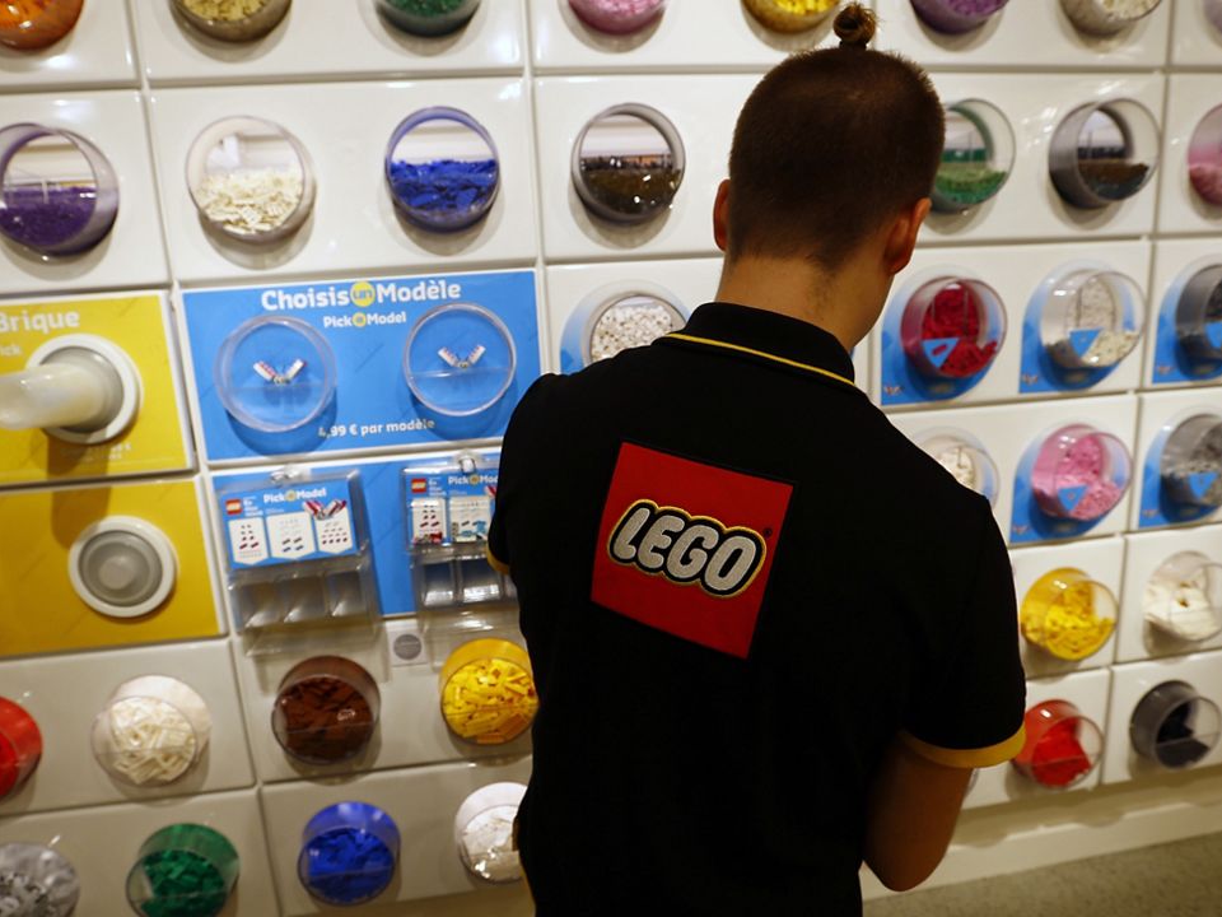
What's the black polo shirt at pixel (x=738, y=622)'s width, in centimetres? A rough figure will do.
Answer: I'd estimate 48 cm.
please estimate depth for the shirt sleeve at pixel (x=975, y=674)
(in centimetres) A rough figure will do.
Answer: About 71 cm from the camera.
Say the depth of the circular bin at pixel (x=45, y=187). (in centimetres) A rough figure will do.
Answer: Close to 109 cm.
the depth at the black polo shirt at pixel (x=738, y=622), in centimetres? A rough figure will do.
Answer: Its depth is about 70 cm.
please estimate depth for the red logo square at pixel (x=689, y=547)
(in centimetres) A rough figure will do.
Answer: Roughly 70 cm from the viewpoint.
